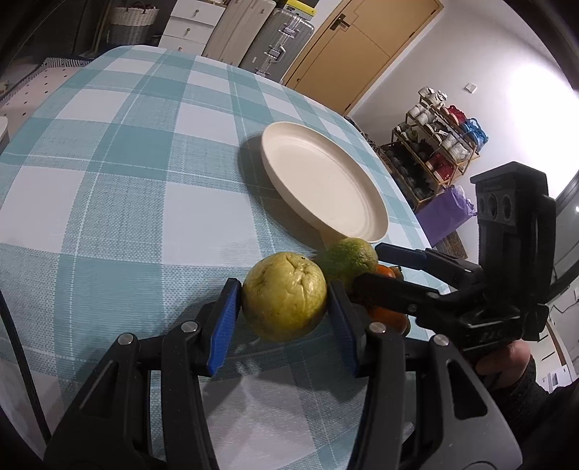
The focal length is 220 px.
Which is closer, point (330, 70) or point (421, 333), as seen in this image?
point (421, 333)

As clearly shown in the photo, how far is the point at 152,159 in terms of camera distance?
0.168 metres

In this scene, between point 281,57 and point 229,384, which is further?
point 281,57

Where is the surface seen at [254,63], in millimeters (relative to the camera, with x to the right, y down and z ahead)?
(-216, -1204, 1308)

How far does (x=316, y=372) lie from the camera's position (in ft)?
0.458

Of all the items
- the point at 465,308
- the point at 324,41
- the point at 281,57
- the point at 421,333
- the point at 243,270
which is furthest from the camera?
the point at 324,41

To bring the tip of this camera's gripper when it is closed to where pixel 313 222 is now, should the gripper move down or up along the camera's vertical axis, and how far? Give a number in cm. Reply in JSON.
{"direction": "up", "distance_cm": 3.9}

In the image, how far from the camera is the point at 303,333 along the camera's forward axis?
0.107 metres

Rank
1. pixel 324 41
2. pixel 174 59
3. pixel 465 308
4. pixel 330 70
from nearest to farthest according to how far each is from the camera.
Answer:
pixel 465 308
pixel 174 59
pixel 324 41
pixel 330 70

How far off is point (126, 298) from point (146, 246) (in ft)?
0.129

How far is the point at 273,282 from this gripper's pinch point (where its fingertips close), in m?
0.025

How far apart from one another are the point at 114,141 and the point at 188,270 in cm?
14.7

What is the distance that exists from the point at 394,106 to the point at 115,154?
2557 millimetres

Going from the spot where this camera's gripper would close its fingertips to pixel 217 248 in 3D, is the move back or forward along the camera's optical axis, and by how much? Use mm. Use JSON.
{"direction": "forward", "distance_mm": 29}

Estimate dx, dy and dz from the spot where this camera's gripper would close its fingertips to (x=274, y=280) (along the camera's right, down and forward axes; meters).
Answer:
(-0.004, -0.008, -0.023)

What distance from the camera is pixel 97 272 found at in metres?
0.099

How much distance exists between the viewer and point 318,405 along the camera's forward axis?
122 mm

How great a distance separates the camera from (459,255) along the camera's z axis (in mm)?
1317

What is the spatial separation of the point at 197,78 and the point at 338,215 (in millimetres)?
324

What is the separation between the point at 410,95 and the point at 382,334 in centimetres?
256.0

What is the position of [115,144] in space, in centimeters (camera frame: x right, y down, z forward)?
(-15.6, -7.5, 15.2)

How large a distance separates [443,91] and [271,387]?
2.487 meters

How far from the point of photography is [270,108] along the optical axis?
1.187 ft

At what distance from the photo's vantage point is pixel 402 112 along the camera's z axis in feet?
6.121

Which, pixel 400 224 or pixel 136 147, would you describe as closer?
pixel 136 147

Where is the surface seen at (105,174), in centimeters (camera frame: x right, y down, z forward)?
(-14.5, -4.2, 13.4)

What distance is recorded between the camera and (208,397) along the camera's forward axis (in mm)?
96
